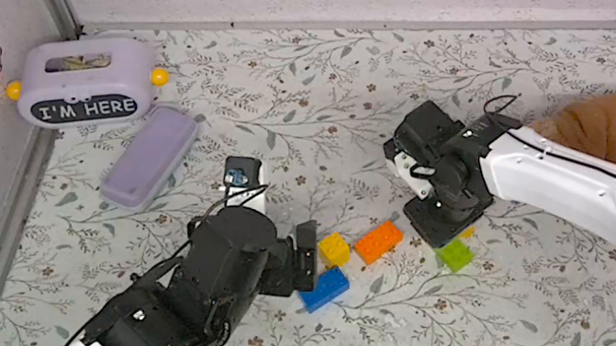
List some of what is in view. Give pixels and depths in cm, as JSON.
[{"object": "purple pencil case", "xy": [141, 169], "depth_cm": 101.1}, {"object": "purple toy radio clock", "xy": [97, 80], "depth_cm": 104.0}]
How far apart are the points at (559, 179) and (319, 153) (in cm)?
52.8
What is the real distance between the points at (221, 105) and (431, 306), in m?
0.473
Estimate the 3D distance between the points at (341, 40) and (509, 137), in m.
0.596
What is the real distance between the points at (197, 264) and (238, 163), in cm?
13.3
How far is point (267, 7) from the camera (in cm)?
126.0
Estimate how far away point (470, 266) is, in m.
0.947
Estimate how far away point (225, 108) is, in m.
1.122
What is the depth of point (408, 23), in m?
1.269
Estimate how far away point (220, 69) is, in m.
1.181
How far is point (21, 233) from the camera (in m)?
0.993
